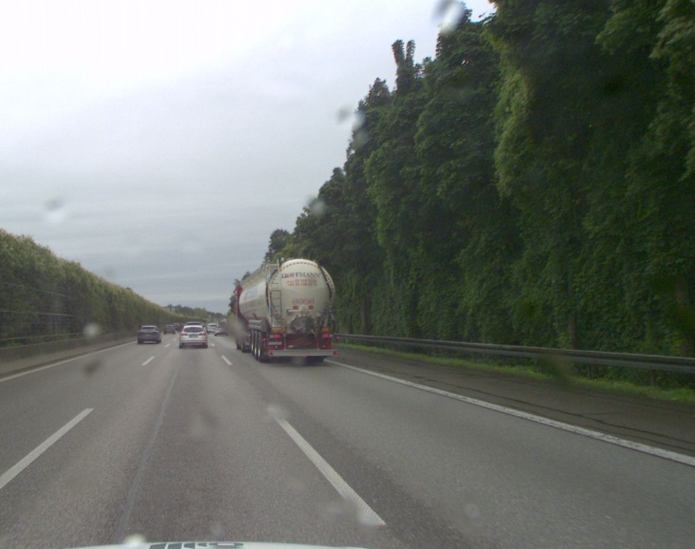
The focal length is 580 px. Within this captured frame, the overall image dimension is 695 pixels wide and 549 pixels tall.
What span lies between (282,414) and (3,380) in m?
9.42

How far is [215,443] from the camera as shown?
7.13m

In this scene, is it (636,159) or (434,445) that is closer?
(434,445)

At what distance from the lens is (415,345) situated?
30.2 m

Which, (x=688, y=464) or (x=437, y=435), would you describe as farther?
(x=437, y=435)

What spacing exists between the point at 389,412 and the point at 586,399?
14.4 ft

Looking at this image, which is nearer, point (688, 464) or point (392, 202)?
point (688, 464)

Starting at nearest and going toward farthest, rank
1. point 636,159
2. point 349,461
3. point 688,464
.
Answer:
point 349,461
point 688,464
point 636,159

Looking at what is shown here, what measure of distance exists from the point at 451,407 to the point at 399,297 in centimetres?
2300

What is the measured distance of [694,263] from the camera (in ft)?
49.8

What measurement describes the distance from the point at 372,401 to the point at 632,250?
8.40 metres

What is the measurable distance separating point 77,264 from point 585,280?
24.3m

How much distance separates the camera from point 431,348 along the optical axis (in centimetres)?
2921

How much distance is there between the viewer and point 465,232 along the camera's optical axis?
26.6 meters

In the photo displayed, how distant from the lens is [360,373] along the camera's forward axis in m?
17.7

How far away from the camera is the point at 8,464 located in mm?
5526

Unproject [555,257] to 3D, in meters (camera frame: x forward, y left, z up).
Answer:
(19.69, -5.76, 0.42)

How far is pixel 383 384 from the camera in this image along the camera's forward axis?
1457cm

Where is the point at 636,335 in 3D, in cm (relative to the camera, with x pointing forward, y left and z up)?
(1746, -700, -165)

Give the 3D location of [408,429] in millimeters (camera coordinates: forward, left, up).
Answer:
(8544, -767, -2157)

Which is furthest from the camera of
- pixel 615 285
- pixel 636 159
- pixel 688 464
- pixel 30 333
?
pixel 30 333

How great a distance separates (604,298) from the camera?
18136 mm

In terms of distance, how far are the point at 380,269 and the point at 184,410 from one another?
28.2m
